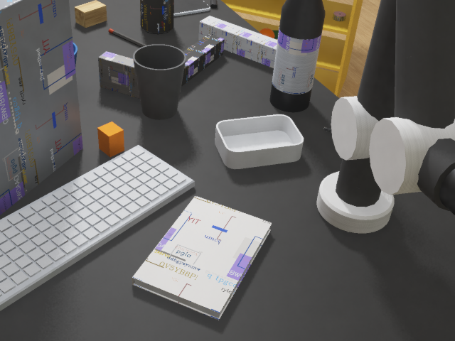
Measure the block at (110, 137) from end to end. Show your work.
Actual span ≈ 5.5 cm
Edges: (109, 122), (112, 155)
Span in the image = √((112 - 109)² + (155 - 122)²) = 33 px
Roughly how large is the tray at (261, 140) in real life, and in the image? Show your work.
Actual span ≈ 14.6 cm
Edges: (216, 146), (302, 136)
Span in the image = √((302 - 216)² + (146 - 136)²) = 87 px
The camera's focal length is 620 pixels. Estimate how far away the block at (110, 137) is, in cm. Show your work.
Depth = focal length · actual span / span in the image = 620 · 5.5 / 33 = 103.3 cm
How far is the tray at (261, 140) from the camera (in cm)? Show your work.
Depth = focal length · actual span / span in the image = 620 · 14.6 / 87 = 104.0 cm
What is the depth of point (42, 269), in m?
0.805
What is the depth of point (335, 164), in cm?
104.6
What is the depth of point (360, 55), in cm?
299.9
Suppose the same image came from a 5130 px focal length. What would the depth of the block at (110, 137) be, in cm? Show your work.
Depth = focal length · actual span / span in the image = 5130 · 5.5 / 33 = 855.0 cm
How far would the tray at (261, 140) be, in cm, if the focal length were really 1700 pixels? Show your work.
Depth = focal length · actual span / span in the image = 1700 · 14.6 / 87 = 285.3 cm
